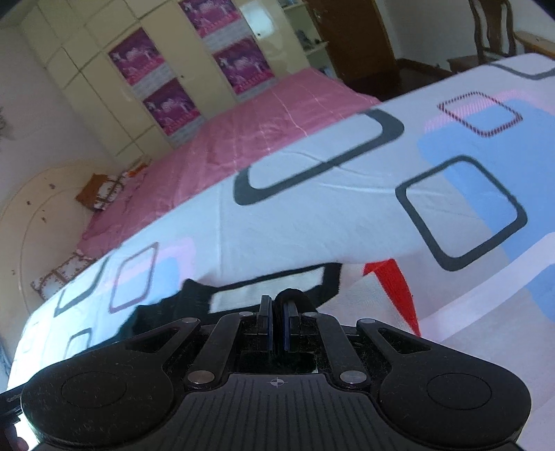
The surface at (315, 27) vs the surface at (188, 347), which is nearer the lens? surface at (188, 347)
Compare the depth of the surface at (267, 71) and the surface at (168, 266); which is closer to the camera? surface at (168, 266)
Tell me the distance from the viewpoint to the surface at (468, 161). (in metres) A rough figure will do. 0.21
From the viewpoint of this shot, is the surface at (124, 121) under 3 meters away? Yep
